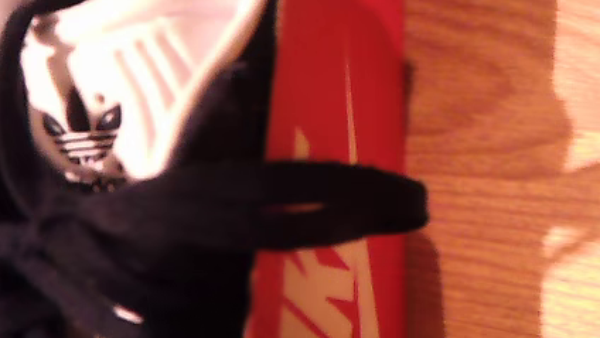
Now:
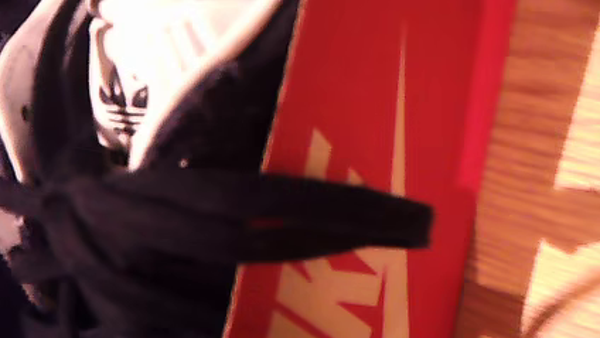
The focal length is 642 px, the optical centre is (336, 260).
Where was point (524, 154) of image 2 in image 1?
hidden
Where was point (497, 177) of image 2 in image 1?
hidden
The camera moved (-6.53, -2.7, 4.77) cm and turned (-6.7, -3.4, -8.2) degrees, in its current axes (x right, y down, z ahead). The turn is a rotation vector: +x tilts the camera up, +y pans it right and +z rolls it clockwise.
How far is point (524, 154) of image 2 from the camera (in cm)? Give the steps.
In image 1: hidden, so can't triangulate
Depth ≈ 17.0 cm
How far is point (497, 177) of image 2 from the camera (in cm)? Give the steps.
In image 1: hidden, so can't triangulate
Depth ≈ 17.3 cm
